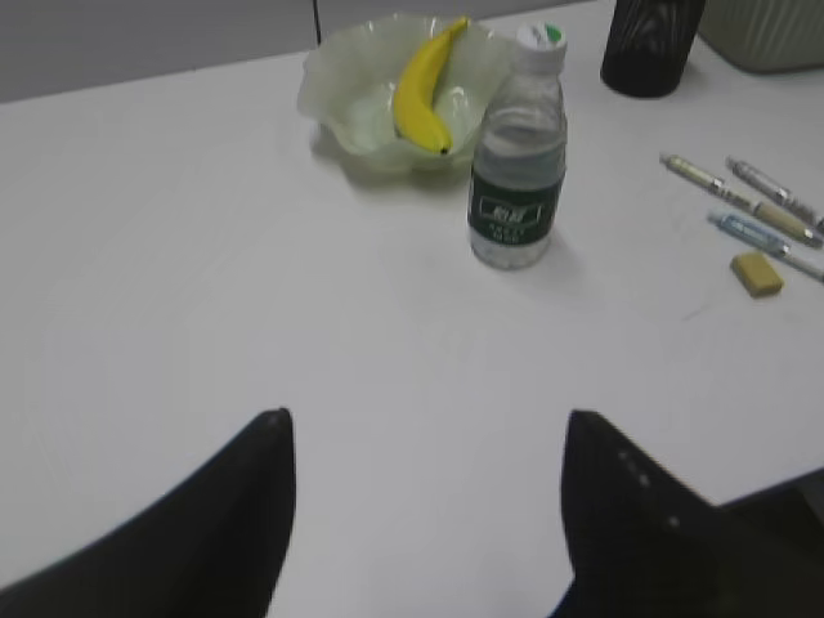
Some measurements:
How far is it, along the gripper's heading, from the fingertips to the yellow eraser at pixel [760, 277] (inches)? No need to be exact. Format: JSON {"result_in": 13}
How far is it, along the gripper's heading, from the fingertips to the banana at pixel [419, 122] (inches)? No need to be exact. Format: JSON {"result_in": 17}
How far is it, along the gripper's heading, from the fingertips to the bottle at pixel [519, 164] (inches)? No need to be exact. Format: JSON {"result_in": 12}
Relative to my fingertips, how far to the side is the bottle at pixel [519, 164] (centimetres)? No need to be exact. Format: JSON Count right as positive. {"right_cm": 6}
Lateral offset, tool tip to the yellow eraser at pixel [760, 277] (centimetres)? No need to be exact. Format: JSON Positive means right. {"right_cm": 25}
